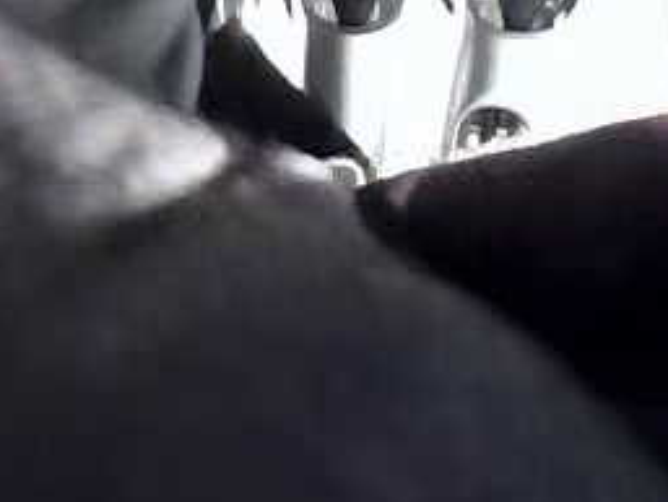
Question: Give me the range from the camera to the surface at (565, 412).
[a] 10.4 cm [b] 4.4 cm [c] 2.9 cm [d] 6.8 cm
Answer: [d]

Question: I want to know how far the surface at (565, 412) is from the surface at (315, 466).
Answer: 2.2 cm

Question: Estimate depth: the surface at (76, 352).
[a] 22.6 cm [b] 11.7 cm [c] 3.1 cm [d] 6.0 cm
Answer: [d]

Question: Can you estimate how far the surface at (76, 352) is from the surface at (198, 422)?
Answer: 1.1 cm

